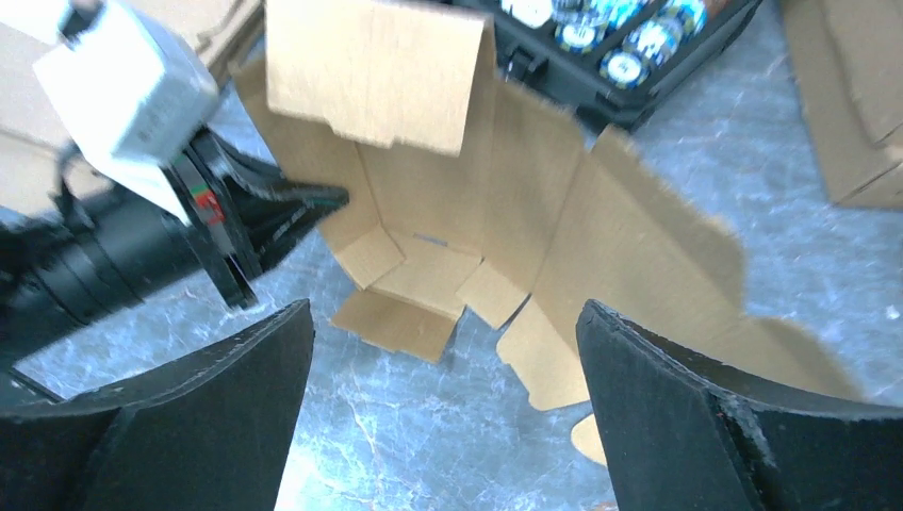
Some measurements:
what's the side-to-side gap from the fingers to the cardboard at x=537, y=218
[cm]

5.2 centimetres to the right

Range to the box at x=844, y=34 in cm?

About 37.1 centimetres

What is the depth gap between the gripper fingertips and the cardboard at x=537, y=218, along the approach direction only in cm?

About 10.3 centimetres

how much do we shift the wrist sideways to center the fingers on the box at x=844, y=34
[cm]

32.3 centimetres to the right

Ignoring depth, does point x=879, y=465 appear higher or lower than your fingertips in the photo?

Lower

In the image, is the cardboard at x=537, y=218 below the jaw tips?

No

